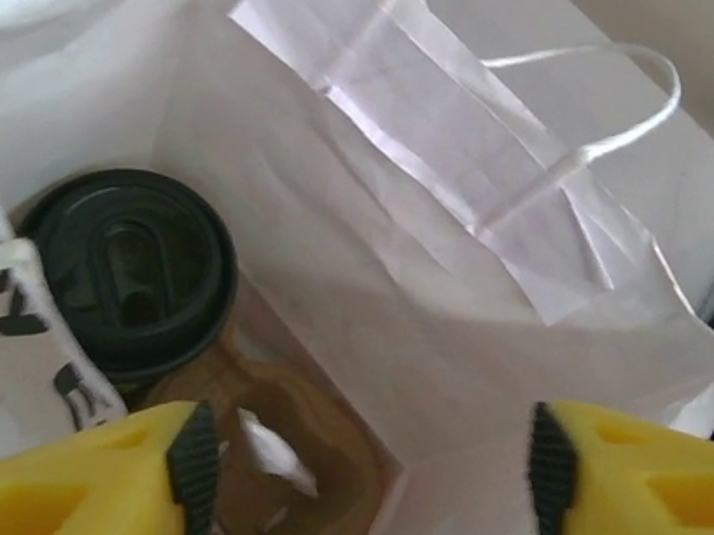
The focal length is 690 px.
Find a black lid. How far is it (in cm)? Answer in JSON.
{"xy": [135, 249], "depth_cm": 27.1}
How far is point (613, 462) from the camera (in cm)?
7.1
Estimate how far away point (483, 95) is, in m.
0.207
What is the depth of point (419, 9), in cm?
20.6
